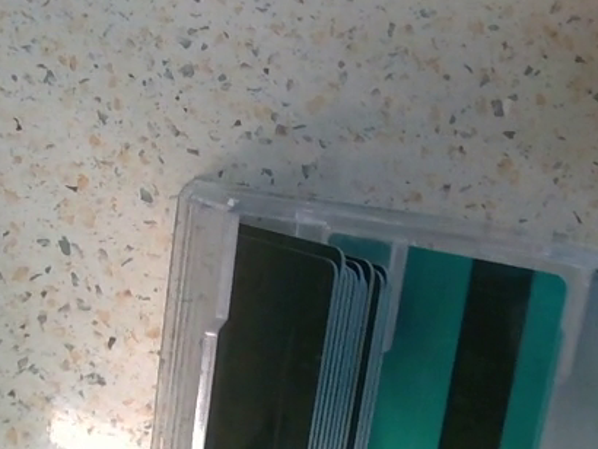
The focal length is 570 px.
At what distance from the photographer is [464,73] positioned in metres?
0.157

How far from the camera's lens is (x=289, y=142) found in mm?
157

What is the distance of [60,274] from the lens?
0.157 metres

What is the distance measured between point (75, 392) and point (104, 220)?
50mm

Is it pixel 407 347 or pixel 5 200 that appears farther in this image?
pixel 5 200

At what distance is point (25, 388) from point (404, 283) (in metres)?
0.113

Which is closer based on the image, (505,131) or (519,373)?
(519,373)

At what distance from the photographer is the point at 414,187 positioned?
6.24 inches

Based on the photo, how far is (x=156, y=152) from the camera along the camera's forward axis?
0.512ft

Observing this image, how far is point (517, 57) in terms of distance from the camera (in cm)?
15.7

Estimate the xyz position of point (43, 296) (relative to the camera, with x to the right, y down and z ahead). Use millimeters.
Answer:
(-71, 20, 158)

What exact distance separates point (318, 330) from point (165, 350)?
70 millimetres

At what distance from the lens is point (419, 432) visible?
11.8cm

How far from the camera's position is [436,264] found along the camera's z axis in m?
0.118

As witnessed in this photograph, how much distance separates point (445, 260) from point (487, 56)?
6.9 cm

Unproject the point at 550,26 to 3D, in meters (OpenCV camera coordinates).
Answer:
(0.067, -0.053, 0.157)

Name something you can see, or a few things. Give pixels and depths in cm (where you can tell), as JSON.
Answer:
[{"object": "clear case", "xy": [188, 299]}, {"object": "credit cards", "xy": [327, 401], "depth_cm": 10.5}, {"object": "teal striped card", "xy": [429, 401], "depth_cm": 11.7}]
